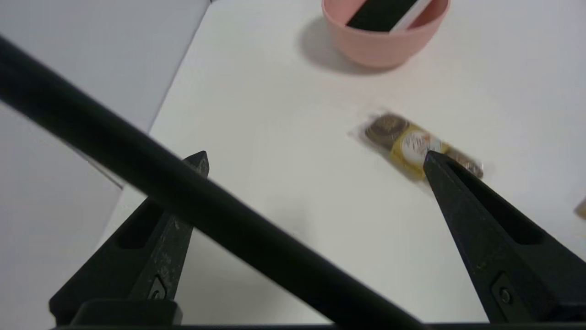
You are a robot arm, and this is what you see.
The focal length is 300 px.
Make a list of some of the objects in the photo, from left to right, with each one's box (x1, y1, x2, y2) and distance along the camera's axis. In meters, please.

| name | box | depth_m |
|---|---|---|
| pink bowl | [322, 0, 450, 68] | 0.333 |
| wrapped snack bar | [364, 113, 483, 179] | 0.283 |
| brown object | [575, 198, 586, 220] | 0.256 |

